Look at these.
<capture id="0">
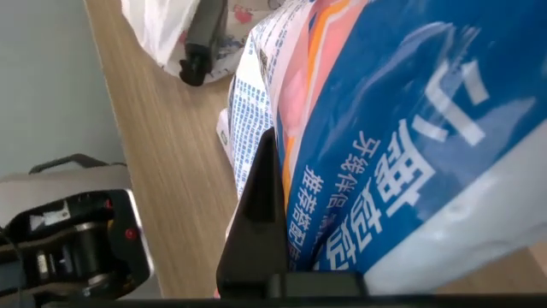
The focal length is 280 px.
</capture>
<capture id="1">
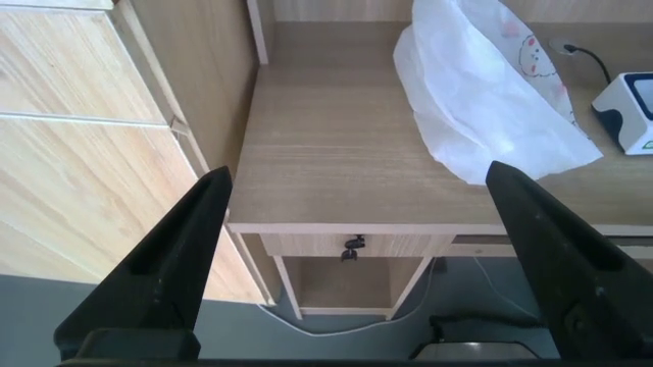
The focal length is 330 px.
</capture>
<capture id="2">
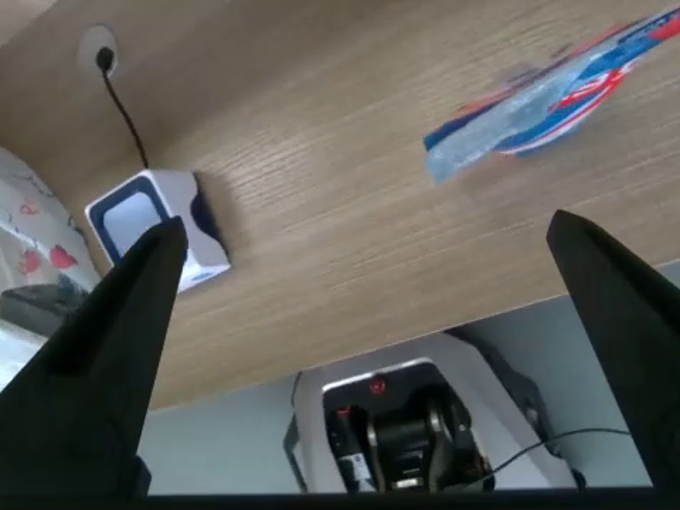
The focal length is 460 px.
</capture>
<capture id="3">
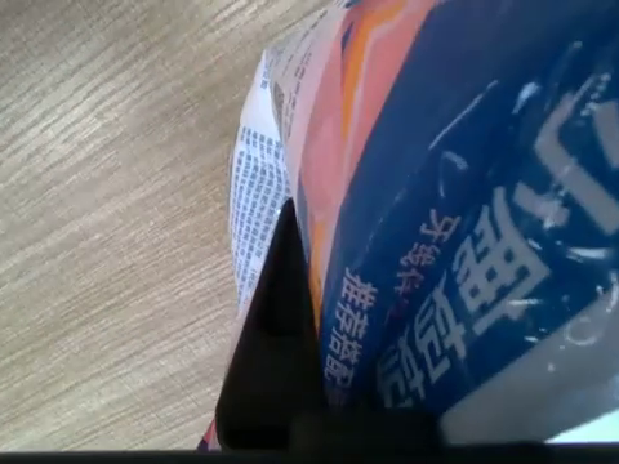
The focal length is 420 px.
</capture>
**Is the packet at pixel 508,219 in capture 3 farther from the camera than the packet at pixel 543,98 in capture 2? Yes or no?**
No

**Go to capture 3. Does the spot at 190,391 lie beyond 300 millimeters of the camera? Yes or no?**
No

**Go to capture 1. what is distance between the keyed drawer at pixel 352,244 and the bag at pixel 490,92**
Approximately 262 millimeters

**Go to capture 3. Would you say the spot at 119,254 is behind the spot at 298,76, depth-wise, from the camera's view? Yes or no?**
Yes

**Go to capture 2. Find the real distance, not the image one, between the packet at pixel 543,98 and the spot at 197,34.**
Approximately 355 millimeters

